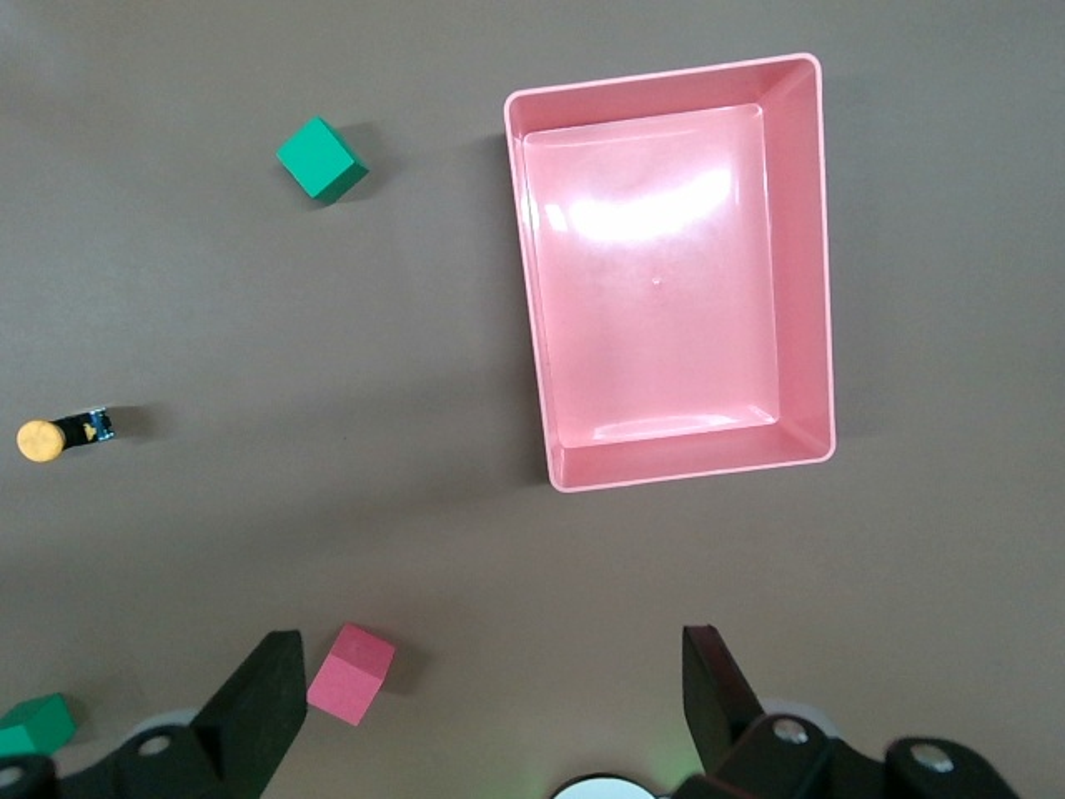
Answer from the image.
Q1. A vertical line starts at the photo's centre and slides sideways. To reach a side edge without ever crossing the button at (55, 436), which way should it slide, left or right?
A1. right

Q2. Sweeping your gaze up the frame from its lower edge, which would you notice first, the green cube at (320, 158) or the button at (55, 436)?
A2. the button

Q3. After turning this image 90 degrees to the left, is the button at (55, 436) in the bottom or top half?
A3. bottom

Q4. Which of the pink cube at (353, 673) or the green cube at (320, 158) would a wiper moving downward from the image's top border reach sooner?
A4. the green cube

